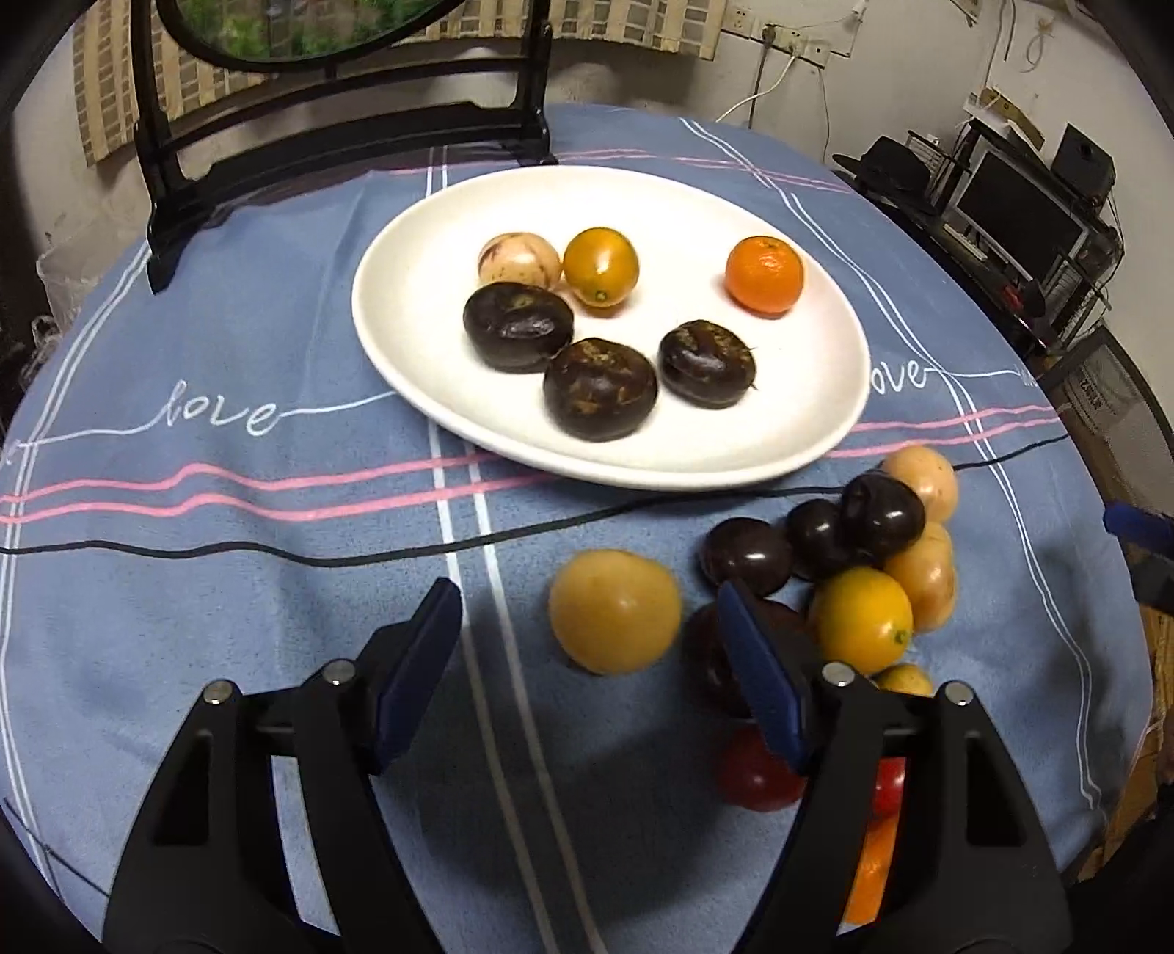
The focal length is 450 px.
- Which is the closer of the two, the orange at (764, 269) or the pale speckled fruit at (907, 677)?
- The pale speckled fruit
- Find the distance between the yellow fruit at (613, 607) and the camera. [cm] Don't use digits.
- Twelve centimetres
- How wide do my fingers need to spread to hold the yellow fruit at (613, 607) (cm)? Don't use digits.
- Four centimetres
